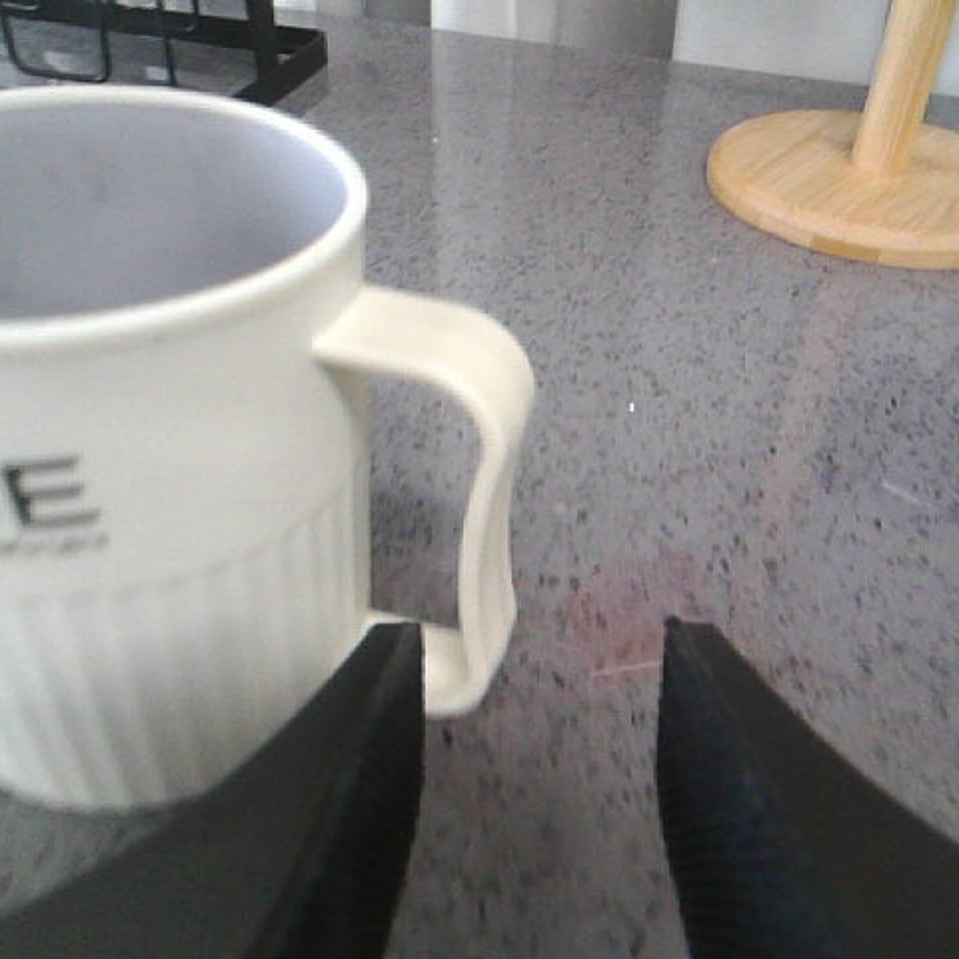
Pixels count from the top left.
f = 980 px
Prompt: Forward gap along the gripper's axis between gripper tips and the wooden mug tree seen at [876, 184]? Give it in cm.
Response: approx. 29.9 cm

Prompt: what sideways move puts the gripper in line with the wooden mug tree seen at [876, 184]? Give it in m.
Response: 0.126 m right

